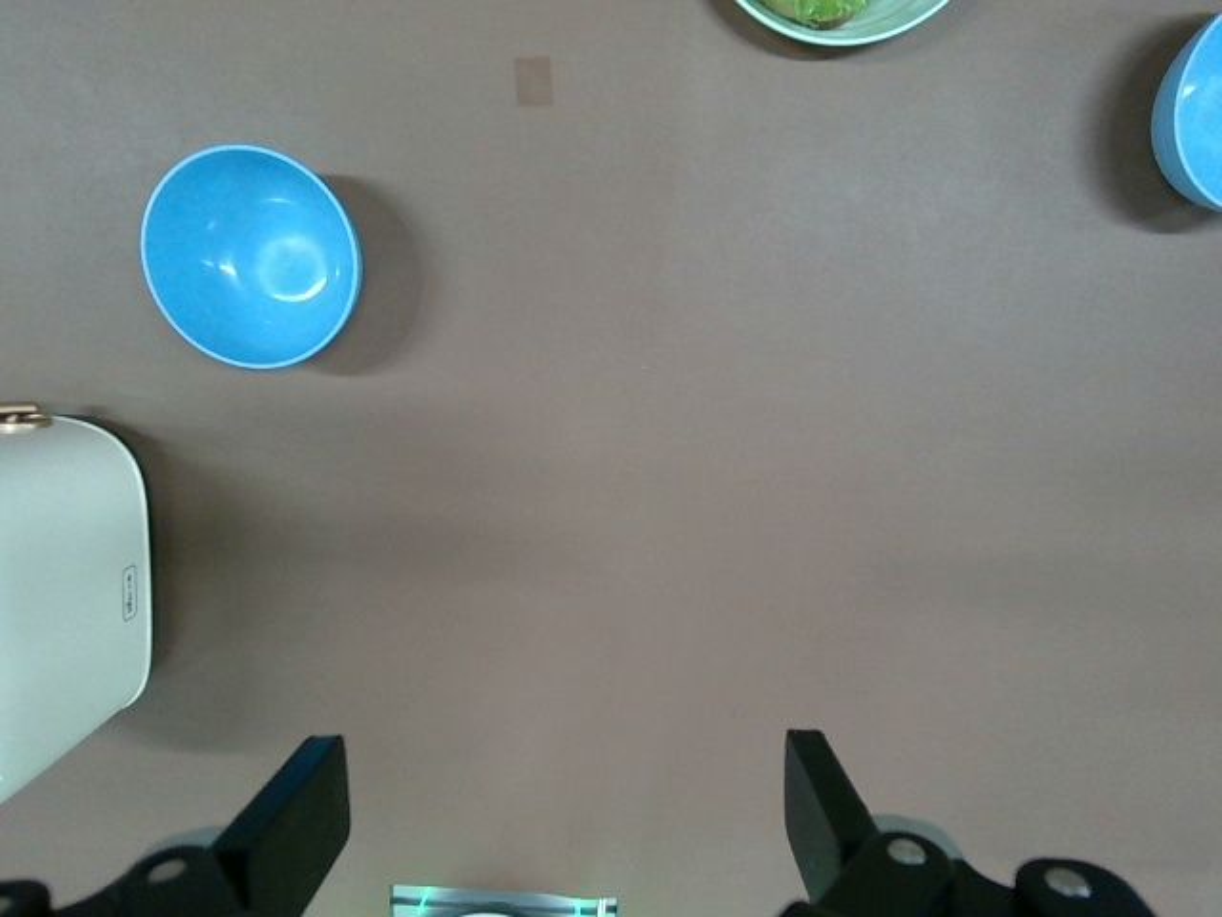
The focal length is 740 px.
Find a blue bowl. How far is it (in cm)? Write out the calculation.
Position in the image: (249, 243)
Endpoints: (176, 329), (322, 183)
Apparent size = √((322 - 176)² + (329 - 183)²) = 206 px
Physical size ≈ 13.2 cm
Distance = focal length × physical size / apparent size = 740 × 13.2 / 206 = 47.4 cm
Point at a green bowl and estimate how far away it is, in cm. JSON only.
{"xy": [860, 29], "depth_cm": 46.0}
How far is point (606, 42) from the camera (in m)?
0.479
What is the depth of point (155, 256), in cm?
46.1
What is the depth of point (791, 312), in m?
0.519
